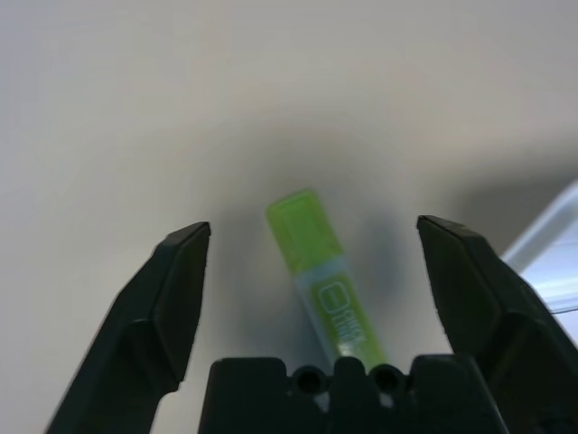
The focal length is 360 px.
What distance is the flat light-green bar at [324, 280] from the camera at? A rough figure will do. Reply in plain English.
It's 6 inches away.
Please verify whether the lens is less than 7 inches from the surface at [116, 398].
Yes
